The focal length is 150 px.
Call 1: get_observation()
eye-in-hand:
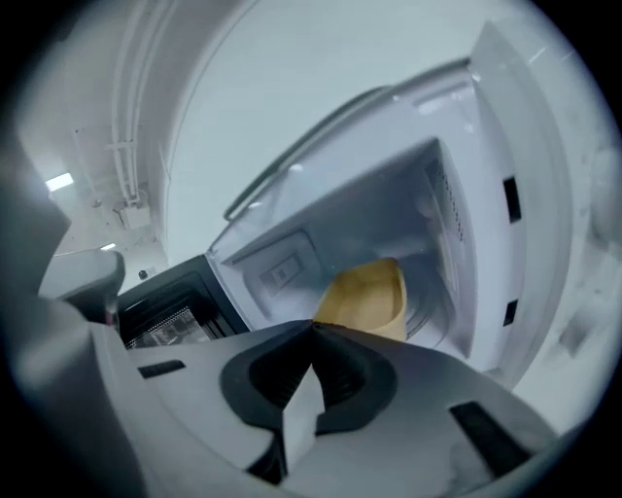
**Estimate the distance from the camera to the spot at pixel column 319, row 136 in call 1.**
approximately 80 mm

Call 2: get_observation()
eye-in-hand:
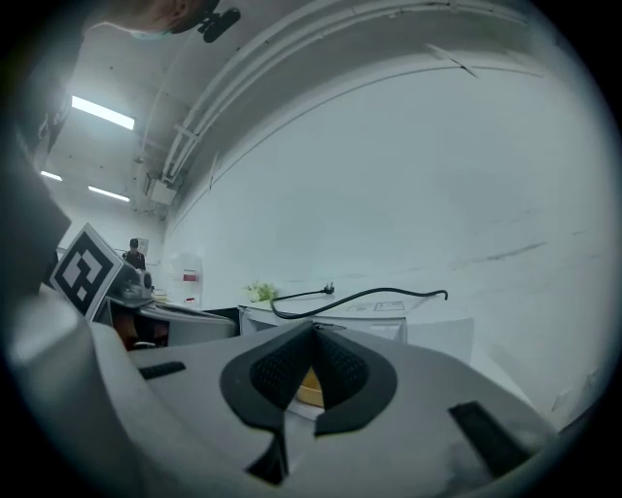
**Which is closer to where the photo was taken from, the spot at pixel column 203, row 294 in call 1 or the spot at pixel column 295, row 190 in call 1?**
the spot at pixel column 295, row 190 in call 1

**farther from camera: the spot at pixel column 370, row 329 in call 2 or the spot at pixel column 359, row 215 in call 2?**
the spot at pixel column 359, row 215 in call 2

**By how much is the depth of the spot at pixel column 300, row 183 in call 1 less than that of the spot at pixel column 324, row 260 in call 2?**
479 mm

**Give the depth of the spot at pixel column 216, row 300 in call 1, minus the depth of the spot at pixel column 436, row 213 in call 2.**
-186 mm

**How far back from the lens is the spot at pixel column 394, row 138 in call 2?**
approximately 511 mm

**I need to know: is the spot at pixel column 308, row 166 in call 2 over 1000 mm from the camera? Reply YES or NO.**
NO

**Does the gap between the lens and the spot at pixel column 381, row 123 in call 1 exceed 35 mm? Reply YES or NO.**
YES

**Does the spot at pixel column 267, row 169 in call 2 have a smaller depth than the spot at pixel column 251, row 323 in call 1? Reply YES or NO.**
NO

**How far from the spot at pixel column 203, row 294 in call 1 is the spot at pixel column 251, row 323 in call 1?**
approximately 97 mm

